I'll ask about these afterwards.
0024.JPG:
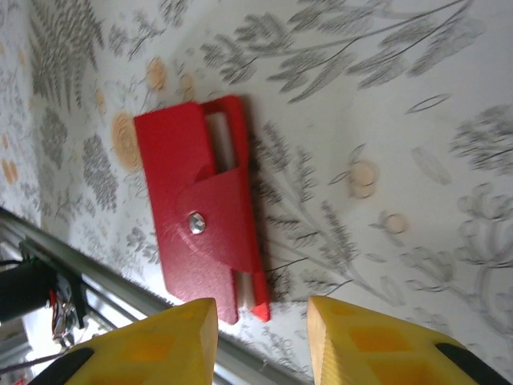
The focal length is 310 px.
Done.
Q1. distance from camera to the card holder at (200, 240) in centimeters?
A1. 14.8 cm

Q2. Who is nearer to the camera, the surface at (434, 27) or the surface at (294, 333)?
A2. The surface at (434, 27)

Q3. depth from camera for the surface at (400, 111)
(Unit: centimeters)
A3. 9.7 cm

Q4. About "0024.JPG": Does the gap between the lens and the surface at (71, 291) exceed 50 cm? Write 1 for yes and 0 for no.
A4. 0

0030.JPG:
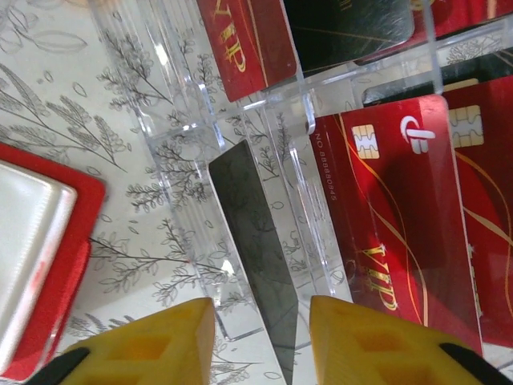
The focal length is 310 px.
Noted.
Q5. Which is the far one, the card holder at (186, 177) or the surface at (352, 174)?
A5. The card holder at (186, 177)

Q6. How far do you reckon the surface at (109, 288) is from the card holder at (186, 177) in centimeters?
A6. 6.9 cm

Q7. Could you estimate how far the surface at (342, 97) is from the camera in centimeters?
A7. 10.0 cm

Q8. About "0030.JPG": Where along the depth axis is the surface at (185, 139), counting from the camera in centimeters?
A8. 15.5 cm

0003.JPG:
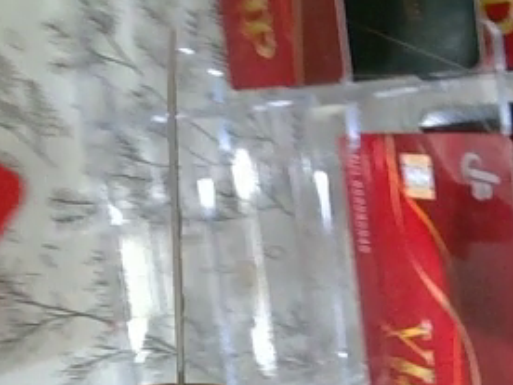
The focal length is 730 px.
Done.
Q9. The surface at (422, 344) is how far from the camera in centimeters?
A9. 19.8 cm

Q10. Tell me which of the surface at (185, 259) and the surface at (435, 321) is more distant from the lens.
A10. The surface at (185, 259)

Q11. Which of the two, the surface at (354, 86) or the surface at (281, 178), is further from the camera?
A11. The surface at (281, 178)

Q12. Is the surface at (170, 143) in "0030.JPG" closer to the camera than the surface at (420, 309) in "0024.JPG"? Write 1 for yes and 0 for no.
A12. 0

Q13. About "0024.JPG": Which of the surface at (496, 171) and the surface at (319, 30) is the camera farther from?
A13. The surface at (319, 30)

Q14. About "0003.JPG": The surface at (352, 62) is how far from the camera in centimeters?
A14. 18.0 cm

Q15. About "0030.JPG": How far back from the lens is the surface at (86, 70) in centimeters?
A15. 14.0 cm

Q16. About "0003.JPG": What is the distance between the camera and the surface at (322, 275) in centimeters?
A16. 25.8 cm

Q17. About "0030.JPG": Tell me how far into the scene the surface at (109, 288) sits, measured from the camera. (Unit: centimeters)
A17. 15.8 cm

